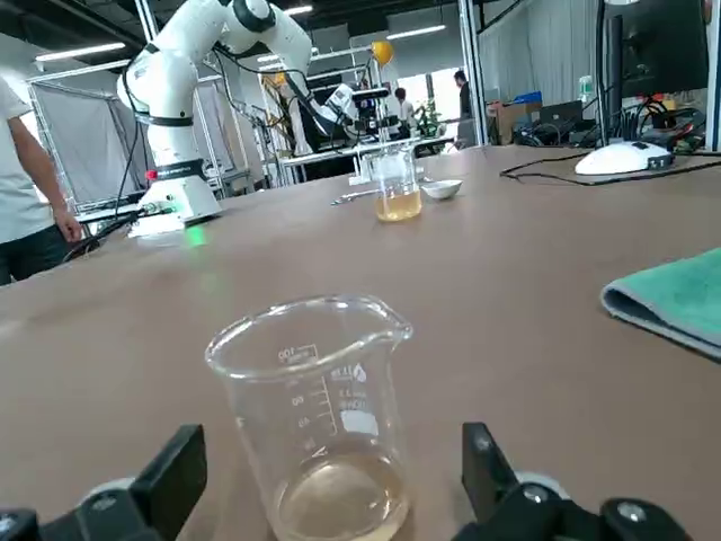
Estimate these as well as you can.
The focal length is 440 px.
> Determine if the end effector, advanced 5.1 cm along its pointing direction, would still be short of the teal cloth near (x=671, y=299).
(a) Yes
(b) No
(a) Yes
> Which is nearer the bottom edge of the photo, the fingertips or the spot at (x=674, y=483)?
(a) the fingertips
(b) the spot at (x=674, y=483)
(b) the spot at (x=674, y=483)
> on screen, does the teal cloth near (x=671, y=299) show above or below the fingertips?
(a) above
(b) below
(a) above
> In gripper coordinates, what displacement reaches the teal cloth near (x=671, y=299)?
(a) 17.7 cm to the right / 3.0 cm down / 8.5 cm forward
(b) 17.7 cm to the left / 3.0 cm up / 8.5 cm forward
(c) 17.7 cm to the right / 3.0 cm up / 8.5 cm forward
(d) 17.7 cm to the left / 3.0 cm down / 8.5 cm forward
(c) 17.7 cm to the right / 3.0 cm up / 8.5 cm forward
